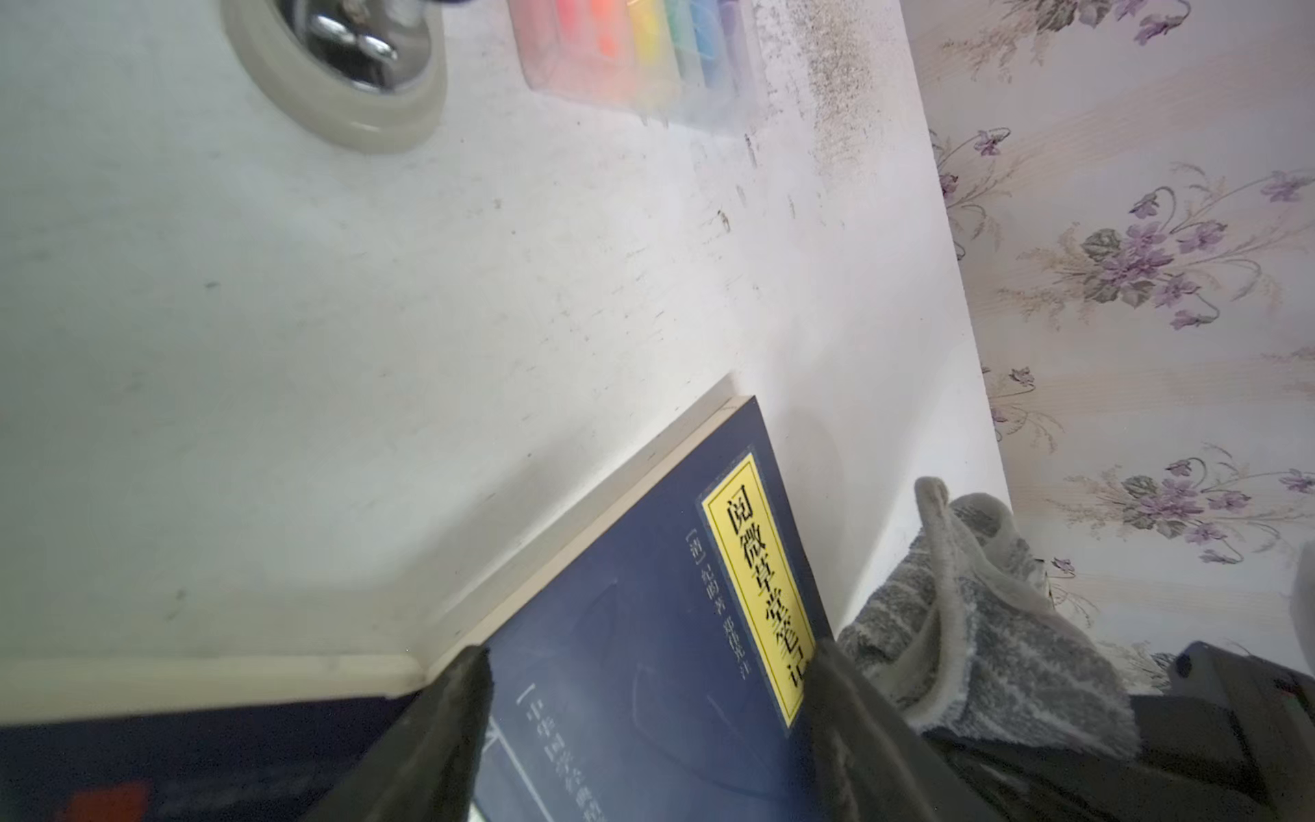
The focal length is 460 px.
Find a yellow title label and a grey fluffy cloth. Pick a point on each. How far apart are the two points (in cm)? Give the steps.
Yellow title label: pixel (737, 509), depth ≈ 16.1 cm
Grey fluffy cloth: pixel (961, 643), depth ≈ 15.5 cm
Gap in the image plane ≈ 8.5 cm
Depth gap = 16.1 - 15.5 = 0.6 cm
Total distance = √(gap in the image plane² + depth gap²) = √(8.5² + 0.6²) = 8.5 cm
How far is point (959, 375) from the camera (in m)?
0.381
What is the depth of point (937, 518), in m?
0.170
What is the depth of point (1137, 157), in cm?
37.4
